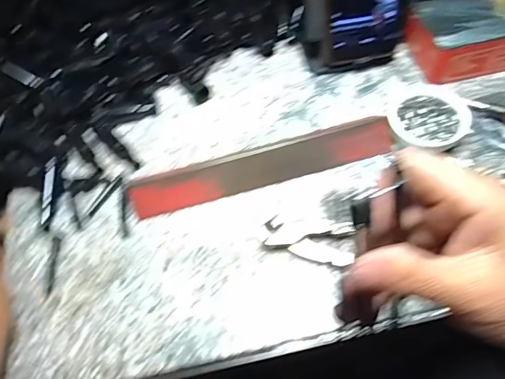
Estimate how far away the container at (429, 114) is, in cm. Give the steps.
Endpoints: (386, 118), (472, 118)
Real span ≈ 8.6 cm
Apparent span = 472 − 386 = 86 px
Focal length ≈ 440 px
Depth = focal length × real span ÷ apparent span = 440 × 8.6 ÷ 86 = 44.0 cm
